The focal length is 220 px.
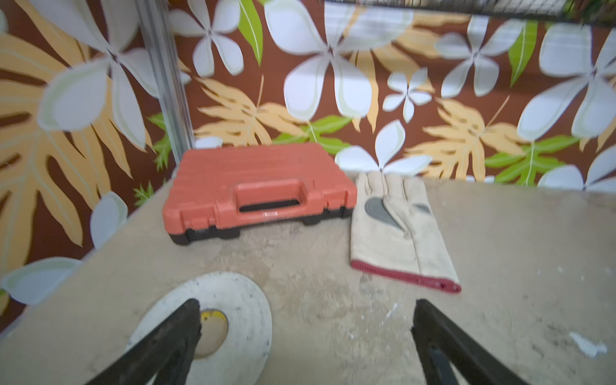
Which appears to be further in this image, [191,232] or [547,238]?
[547,238]

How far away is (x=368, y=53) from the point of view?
1.349 ft

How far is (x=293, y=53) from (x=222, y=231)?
337mm

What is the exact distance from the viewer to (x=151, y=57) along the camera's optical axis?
39.4 centimetres

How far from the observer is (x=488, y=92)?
43.6 centimetres

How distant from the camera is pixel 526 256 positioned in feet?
1.03

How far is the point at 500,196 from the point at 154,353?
23.09 inches

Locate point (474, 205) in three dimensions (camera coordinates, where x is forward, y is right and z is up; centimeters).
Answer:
(41.1, 32.0, -2.7)

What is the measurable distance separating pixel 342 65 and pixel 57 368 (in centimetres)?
52.0

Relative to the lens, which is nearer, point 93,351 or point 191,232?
point 93,351

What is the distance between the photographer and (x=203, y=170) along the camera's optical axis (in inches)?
13.04

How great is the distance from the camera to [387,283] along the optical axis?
262 mm

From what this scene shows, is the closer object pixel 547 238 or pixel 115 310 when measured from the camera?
pixel 115 310

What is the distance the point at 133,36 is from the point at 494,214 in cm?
68.6

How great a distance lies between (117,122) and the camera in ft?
1.11

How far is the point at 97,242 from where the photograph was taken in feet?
1.06

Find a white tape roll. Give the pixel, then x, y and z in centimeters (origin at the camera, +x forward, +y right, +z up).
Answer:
(233, 310), at (21.4, -7.2, -11.1)

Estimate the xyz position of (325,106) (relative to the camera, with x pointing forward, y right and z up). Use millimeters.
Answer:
(464, 40, 169)
